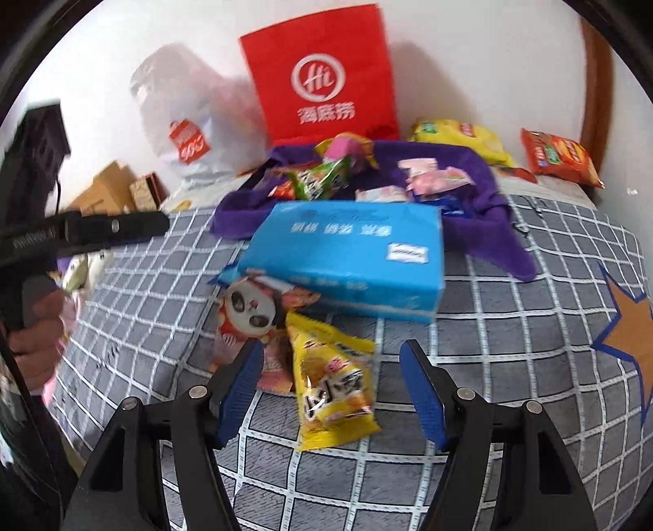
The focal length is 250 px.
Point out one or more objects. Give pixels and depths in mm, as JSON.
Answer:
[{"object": "pink packet", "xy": [253, 323], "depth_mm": 171}, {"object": "yellow snack packet", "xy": [333, 384], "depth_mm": 127}]

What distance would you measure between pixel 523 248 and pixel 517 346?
99mm

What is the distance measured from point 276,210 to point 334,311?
0.347 feet

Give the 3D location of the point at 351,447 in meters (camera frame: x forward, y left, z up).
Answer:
(0.134, -0.013, -0.107)

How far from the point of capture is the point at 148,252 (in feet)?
1.117

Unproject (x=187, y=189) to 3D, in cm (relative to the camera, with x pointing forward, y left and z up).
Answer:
(48.1, 32.9, 20.3)

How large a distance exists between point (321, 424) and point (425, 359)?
0.229 ft

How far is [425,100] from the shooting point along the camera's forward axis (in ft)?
1.262

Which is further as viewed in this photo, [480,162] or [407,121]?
[407,121]

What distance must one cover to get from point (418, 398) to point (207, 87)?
19.99 inches

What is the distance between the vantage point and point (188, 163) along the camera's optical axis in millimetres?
421

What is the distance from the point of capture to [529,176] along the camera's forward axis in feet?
1.005

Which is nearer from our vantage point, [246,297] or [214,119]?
[246,297]

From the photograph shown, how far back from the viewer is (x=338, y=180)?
0.964ft

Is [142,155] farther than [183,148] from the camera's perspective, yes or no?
Yes

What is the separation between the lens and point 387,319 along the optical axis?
19.6cm

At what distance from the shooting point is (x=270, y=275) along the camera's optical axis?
0.185 metres

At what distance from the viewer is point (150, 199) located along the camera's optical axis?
68.9 cm
